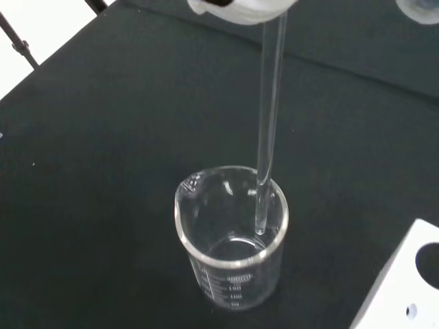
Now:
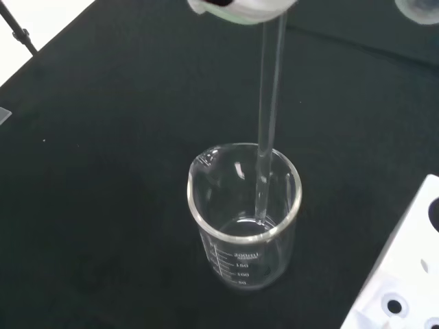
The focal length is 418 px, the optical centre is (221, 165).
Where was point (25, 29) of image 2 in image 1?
[25, 41]
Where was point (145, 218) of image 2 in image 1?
[133, 239]
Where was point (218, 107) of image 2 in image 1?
[210, 127]
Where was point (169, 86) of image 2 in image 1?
[162, 104]
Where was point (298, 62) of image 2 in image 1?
[292, 81]
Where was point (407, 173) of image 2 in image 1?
[399, 196]
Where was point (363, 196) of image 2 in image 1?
[354, 219]
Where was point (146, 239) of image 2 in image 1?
[134, 261]
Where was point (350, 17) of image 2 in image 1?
[344, 36]
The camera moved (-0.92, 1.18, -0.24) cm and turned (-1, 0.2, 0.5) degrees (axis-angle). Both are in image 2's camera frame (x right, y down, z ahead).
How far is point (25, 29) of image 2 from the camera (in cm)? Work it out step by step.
Same point in image 1: (25, 41)
Lens distortion: small
With the camera's turn undone = (25, 41) rotated by (1, -0.2, -0.5) degrees = (21, 35)
Parallax in y = 35 - 29 = 6 px, too small to triangulate
Depth ~ 106.2 cm
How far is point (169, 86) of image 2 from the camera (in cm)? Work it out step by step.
Same point in image 1: (162, 104)
Lens distortion: small
With the camera's turn undone = (162, 104) rotated by (1, -0.2, -0.5) degrees = (160, 97)
Parallax in y = 97 - 86 = 11 px
Pixels from centre = 97 - 165 = -68 px
Depth = (focal length * move down - pixels from centre * move ahead) / parallax = (418 * 1.18 - (-68) * (-0.24)) / 11 = (493.24 - 16.32) / 11 = 476.92 / 11 = 43.4 cm
